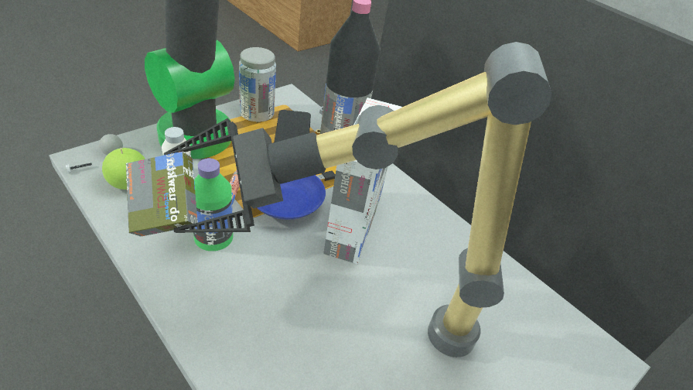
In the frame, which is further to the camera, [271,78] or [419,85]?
[419,85]

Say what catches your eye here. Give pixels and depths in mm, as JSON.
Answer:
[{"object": "box", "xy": [161, 194], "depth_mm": 602}, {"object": "bottle", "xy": [212, 204], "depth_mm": 724}, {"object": "jar", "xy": [257, 84], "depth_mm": 994}, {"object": "ball", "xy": [110, 143], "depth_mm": 899}]

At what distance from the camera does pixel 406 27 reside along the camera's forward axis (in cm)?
125.3

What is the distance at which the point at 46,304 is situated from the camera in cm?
137.3

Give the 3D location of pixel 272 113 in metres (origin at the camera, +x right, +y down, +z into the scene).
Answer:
(-0.158, -0.175, 1.068)

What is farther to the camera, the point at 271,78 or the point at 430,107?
the point at 271,78

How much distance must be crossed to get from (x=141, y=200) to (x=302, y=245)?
0.291 meters

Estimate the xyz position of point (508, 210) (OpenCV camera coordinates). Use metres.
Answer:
(0.175, 0.016, 0.539)

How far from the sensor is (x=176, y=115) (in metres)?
0.918

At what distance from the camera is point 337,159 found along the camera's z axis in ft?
1.927

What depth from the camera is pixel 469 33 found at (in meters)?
1.119

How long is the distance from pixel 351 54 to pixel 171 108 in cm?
33.1

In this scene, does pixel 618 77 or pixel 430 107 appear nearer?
pixel 430 107

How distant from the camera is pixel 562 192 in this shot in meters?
1.084

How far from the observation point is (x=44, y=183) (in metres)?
1.710

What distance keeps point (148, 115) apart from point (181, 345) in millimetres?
1616

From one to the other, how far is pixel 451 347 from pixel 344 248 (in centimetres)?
22.0

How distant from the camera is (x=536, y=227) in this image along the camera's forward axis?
46.11 inches
